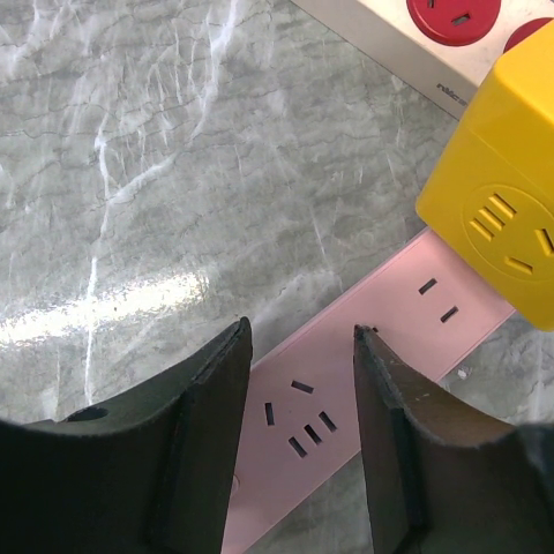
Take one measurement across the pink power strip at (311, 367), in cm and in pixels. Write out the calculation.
True size ≈ 3.6 cm
Edges: (286, 339), (357, 419)
Size in pixels = √((357 - 286)² + (419 - 339)²) = 107 px
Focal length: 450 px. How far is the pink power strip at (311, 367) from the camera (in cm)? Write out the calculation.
Depth = focal length × true size / size in pixels = 450 × 3.6 / 107 = 15.1 cm
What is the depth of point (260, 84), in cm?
18.5
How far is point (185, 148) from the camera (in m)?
0.177
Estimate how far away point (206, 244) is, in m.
0.176
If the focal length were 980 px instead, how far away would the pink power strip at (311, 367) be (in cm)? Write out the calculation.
Depth = focal length × true size / size in pixels = 980 × 3.6 / 107 = 33.0 cm
